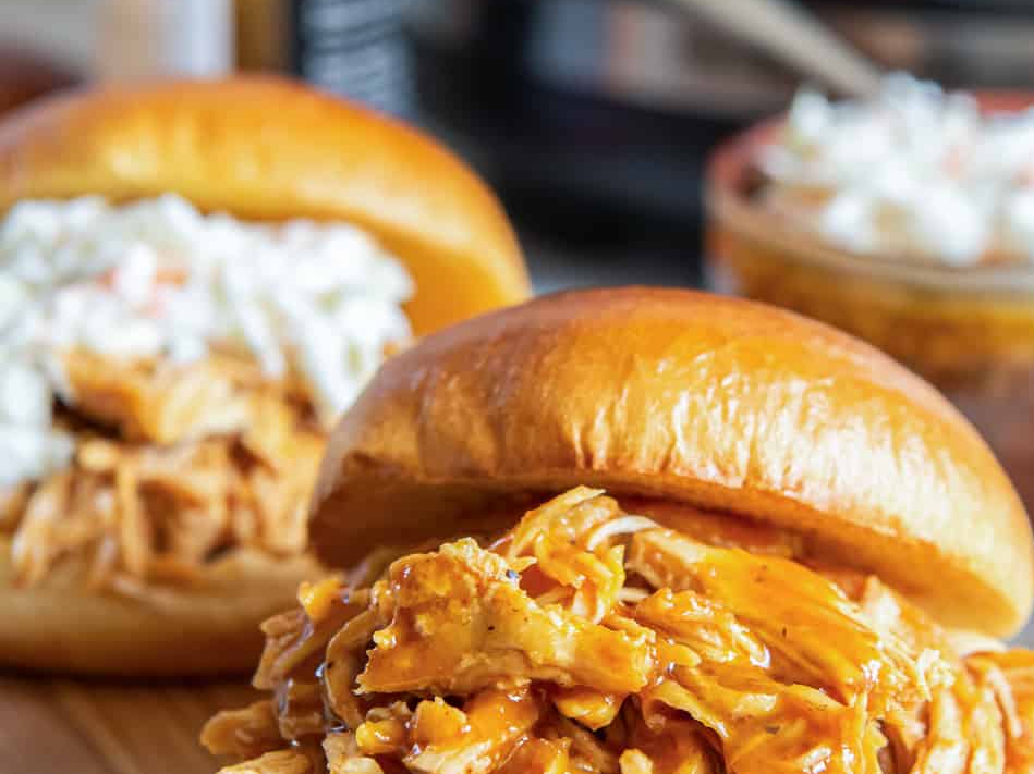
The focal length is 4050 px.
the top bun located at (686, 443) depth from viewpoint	0.557 m
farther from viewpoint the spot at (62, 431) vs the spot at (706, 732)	the spot at (62, 431)
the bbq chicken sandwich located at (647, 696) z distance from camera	0.549 m
